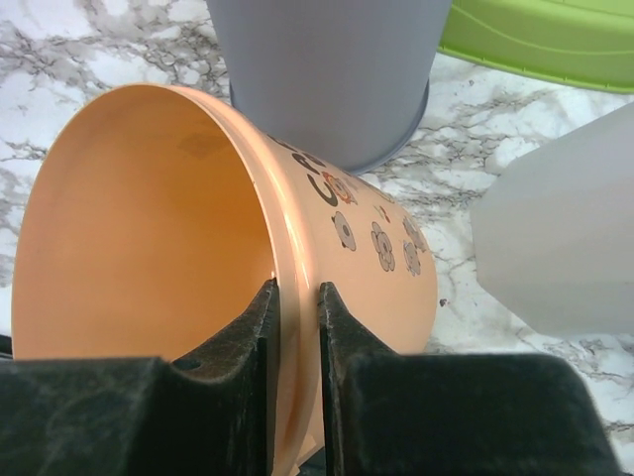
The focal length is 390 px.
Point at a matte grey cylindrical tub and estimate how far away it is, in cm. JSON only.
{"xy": [329, 74], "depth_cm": 29.0}
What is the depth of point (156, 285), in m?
0.303
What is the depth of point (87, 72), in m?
0.502
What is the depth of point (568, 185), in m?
0.300
